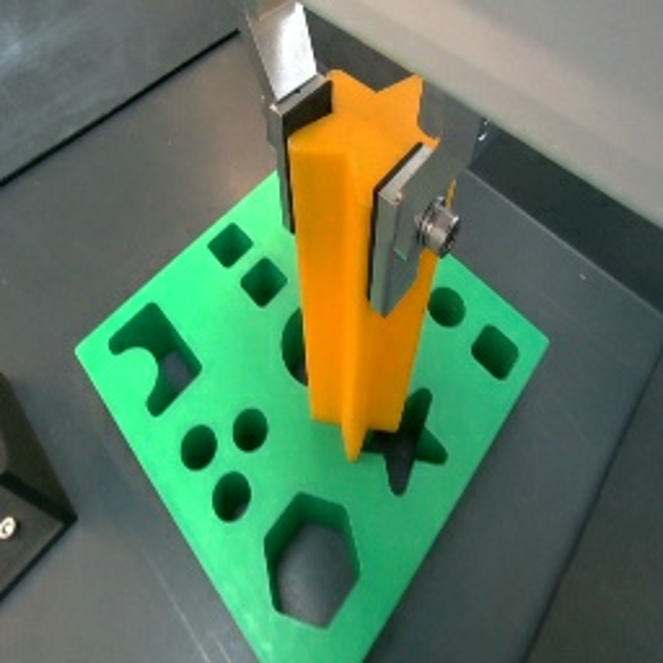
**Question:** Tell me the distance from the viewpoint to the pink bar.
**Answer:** I don't see any pink bar in this image.

